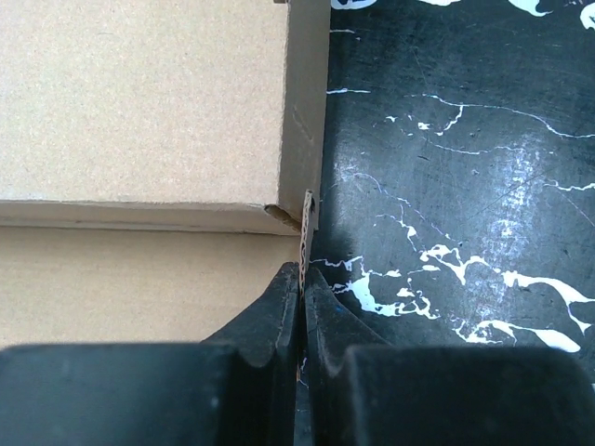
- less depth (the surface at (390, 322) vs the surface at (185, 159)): The surface at (185, 159).
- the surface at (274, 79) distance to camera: 12.0cm.
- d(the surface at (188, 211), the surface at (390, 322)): 8.9cm.
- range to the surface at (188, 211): 12.7cm.
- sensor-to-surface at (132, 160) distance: 12.4cm.
